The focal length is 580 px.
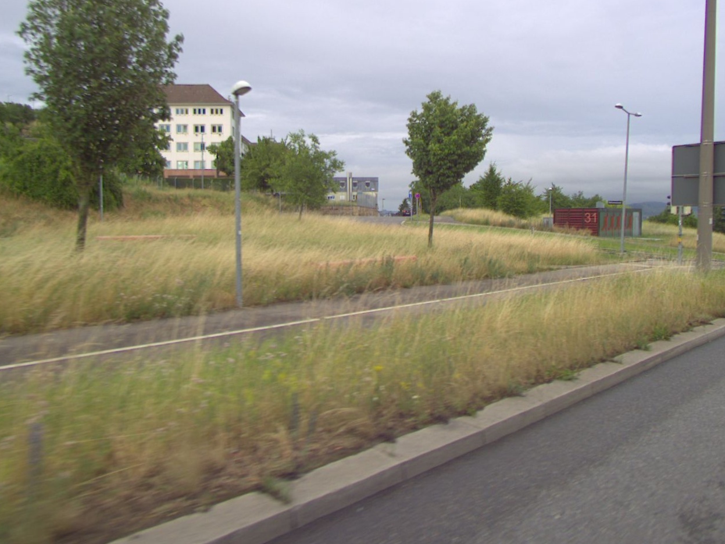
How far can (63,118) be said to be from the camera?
12480mm

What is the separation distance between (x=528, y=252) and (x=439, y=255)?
5.87 meters

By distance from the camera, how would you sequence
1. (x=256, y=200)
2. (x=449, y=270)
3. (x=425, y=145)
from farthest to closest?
(x=256, y=200), (x=425, y=145), (x=449, y=270)

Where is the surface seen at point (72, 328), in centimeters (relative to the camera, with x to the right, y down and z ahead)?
(-439, 82, 864)

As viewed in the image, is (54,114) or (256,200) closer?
(54,114)

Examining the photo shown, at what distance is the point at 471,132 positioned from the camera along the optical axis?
21.3m

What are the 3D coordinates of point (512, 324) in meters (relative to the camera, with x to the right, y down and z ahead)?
(2.04, 0.68, 8.05)

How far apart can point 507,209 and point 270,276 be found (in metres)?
61.2

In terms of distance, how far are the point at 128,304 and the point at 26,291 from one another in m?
1.55

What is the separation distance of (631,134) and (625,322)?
30000 millimetres

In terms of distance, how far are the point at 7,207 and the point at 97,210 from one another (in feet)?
21.0

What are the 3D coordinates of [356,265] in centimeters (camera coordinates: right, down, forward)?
(-15, -17, 1373)

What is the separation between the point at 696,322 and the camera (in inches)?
359

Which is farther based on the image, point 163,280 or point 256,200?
point 256,200

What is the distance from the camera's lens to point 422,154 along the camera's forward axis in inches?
831

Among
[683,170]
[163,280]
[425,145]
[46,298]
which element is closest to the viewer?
[46,298]

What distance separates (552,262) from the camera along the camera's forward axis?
2011 cm

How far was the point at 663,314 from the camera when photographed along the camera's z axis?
883 cm

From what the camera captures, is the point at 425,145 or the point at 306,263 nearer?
the point at 306,263

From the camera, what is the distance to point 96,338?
26.6ft

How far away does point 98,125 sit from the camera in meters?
12.4

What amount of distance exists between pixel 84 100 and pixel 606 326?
1091 centimetres

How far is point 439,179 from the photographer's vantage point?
21.5 metres
